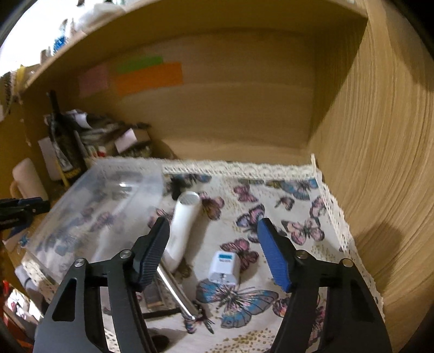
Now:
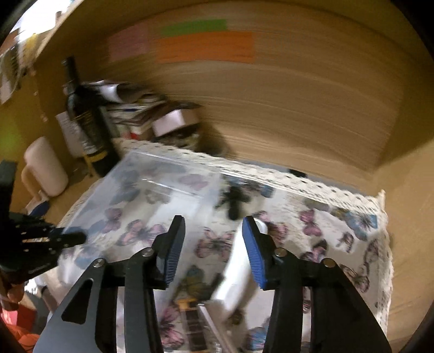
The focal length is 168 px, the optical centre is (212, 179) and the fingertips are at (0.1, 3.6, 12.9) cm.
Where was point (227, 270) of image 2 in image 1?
[171, 229]
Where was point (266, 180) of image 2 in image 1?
[204, 171]
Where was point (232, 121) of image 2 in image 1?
[175, 133]
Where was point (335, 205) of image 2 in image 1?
[269, 179]
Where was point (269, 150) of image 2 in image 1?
[207, 150]
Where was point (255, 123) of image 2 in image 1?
[192, 130]
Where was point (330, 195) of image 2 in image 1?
[263, 171]
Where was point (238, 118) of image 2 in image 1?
[179, 130]
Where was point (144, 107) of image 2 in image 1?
[107, 130]
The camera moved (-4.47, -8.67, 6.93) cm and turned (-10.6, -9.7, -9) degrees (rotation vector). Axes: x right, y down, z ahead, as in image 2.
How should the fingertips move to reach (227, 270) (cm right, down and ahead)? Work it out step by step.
Same point in image 1: (171, 229)
Lens distortion: too large to triangulate
Depth ~ 17.4 cm
Right of the camera ~ 1.8 cm
Down from the camera ~ 10.5 cm
Offset = (right, down, depth) - fingertips = (1.8, 10.5, 17.4) - (0.1, 3.6, 12.9) = (1.7, 6.9, 4.5) cm
Is that point where the fingertips would close? no
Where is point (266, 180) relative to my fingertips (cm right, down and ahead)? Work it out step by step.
Same point in image 1: (204, 171)
Lens distortion: small
Without the rotation = (204, 171) rotated by (10.6, 9.7, 9) degrees = (237, 140)
Disparity in y = 140 - 180 = -40 px
Pixels from centre = 140 - 179 = -39 px
Depth = (focal length * move down - pixels from centre * move ahead) / disparity = (168 * (-8.67) - (-39) * 6.93) / (-40) = (-1456.56 - (-270.27)) / (-40) = -1186.29 / (-40) = 29.7 cm
Right of the camera ~ 10.0 cm
Down from the camera ~ 0.1 cm
Offset = (right, down, depth) - fingertips = (10.0, 0.1, 29.7) - (0.1, 3.6, 12.9) = (9.9, -3.5, 16.8) cm
Is that point where the fingertips would close? no
